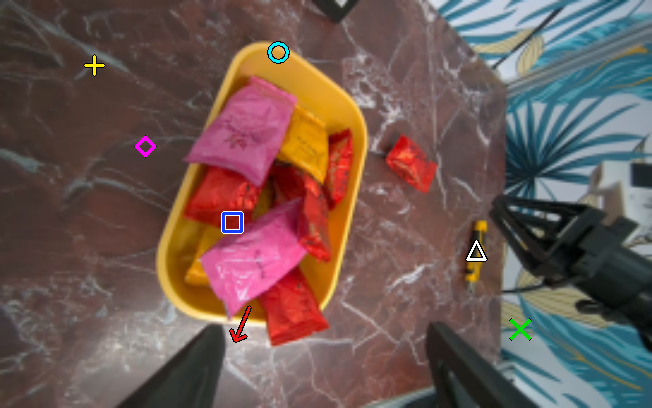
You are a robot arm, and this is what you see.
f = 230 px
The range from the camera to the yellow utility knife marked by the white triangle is 0.500 m.
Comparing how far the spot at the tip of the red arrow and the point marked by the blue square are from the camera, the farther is the spot at the tip of the red arrow.
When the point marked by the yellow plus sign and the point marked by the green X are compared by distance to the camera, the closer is the point marked by the yellow plus sign.
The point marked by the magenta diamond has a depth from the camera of 0.218 m.
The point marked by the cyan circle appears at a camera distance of 0.226 m.
